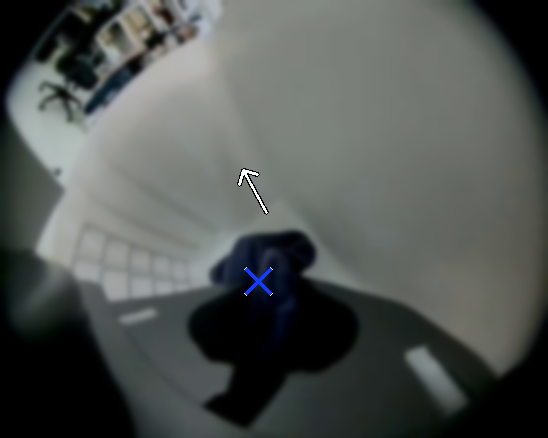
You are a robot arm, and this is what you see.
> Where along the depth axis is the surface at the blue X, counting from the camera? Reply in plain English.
I'd say 8.3 centimetres.
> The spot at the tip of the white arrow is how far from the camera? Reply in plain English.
The camera is 13.1 centimetres from the spot at the tip of the white arrow.
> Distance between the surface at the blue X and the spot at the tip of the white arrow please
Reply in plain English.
Around 10.7 centimetres, point to point.
